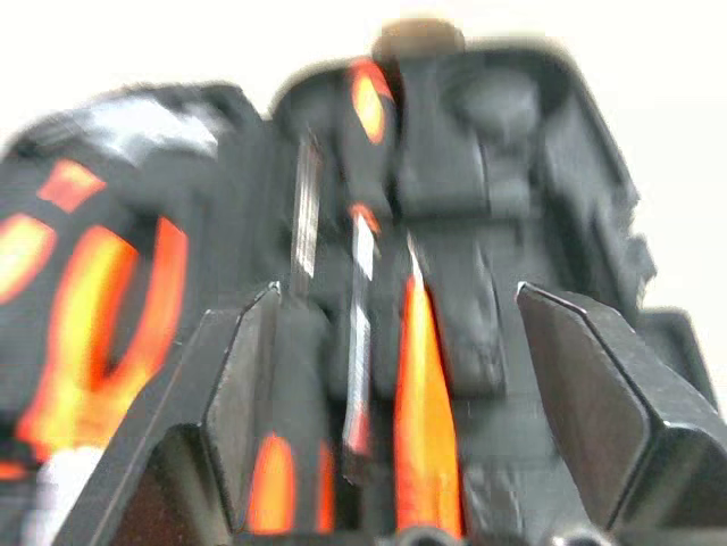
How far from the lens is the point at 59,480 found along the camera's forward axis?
0.138 m

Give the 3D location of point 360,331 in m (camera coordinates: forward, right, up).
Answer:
(0.153, -0.001, -0.019)

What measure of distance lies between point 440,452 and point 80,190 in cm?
19.1

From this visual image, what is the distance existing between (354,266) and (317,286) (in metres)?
0.016

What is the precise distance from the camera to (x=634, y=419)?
0.207ft

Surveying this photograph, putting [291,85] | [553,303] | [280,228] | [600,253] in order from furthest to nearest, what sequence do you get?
[291,85] > [280,228] > [600,253] > [553,303]

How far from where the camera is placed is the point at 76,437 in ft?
0.470

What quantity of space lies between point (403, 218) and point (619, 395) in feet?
0.395

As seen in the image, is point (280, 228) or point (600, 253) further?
point (280, 228)

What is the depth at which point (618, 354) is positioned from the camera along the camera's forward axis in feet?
0.229

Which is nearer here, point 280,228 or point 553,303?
point 553,303

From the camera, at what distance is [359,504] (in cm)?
12.8

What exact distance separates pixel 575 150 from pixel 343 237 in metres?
0.099

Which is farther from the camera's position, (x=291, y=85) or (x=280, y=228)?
(x=291, y=85)

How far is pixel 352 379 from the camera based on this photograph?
0.477ft

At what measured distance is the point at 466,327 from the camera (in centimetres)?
14.6

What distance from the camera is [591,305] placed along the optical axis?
92mm

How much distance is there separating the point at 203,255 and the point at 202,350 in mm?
109

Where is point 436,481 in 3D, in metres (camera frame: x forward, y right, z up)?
(0.123, 0.020, -0.057)

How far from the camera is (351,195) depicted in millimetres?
183

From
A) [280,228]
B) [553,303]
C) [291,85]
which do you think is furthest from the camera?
[291,85]

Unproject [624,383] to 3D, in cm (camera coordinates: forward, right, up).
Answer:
(6.6, 3.9, -1.6)

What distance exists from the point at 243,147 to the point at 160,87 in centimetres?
6.7
